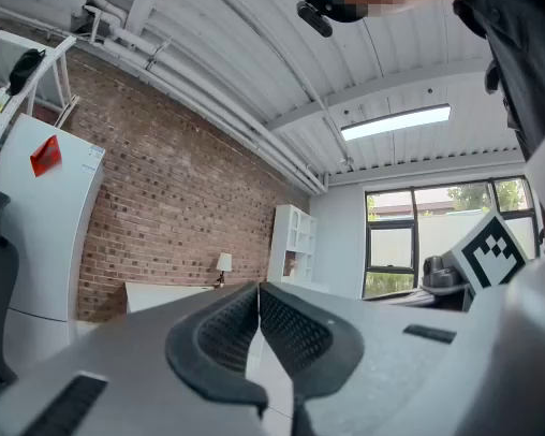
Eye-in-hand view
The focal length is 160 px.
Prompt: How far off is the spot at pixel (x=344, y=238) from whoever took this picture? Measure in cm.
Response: 296.7

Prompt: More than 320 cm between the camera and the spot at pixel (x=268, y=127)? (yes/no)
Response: no

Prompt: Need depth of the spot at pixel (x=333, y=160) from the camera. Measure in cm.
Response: 281.2

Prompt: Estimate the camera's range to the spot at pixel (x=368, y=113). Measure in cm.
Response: 161.8

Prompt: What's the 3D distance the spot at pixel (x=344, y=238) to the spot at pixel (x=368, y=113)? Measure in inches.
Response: 84.8

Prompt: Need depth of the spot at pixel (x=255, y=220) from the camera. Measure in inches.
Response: 86.4

